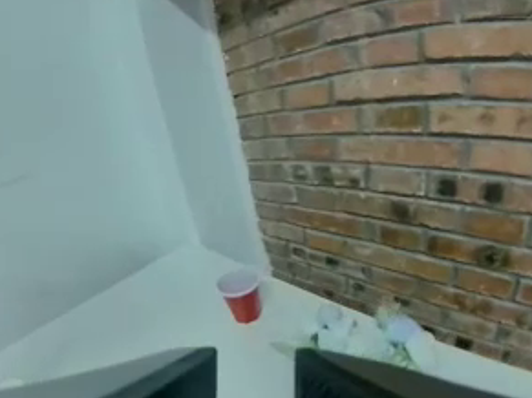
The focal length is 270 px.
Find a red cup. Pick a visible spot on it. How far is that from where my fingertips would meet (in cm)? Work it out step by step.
Where the fingertips would meet: pixel (242, 342), depth ≈ 10.7 cm
Red cup: pixel (238, 289), depth ≈ 41.3 cm
Forward = object depth - fingertip depth = 41.3 - 10.7 = 30.6 cm
Right of the fingertips ≈ -2.5 cm
Down from the fingertips ≈ 6.5 cm
Distance = √(forward² + right² + down²) = √(30.6² + (-2.5)² + 6.5²) = 31.4 cm
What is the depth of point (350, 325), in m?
0.269
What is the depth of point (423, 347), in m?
0.228
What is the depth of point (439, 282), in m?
0.495
